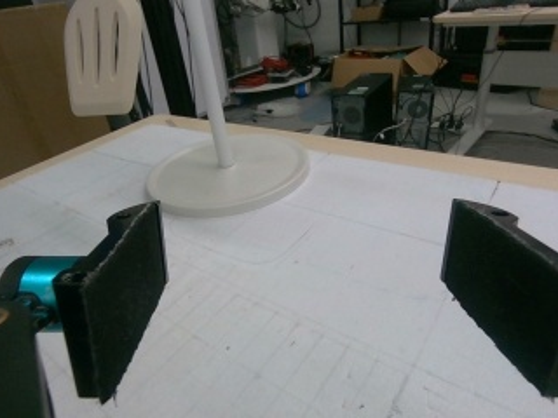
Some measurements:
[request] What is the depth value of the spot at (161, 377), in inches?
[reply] Its depth is about 9.6 inches.
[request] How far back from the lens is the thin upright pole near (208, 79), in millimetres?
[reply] It's 424 millimetres away.
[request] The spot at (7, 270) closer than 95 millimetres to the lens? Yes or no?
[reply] yes
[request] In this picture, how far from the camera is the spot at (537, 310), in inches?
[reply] Depth: 2.8 inches.
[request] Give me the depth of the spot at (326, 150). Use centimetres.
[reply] Around 52.4 centimetres.
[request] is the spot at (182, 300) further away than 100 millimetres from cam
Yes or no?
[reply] yes
